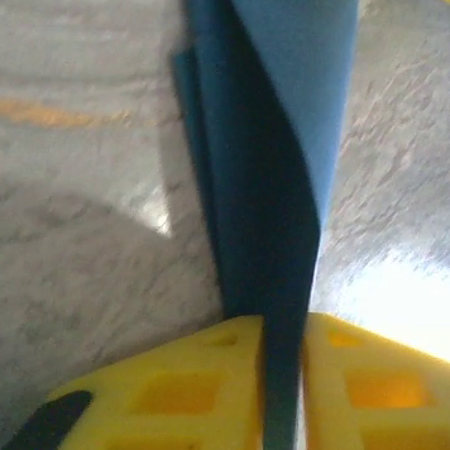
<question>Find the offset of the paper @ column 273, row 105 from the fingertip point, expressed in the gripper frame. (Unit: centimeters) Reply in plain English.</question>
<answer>0.1 centimetres to the left, 4.3 centimetres up and 1.2 centimetres forward to reach the paper @ column 273, row 105.</answer>
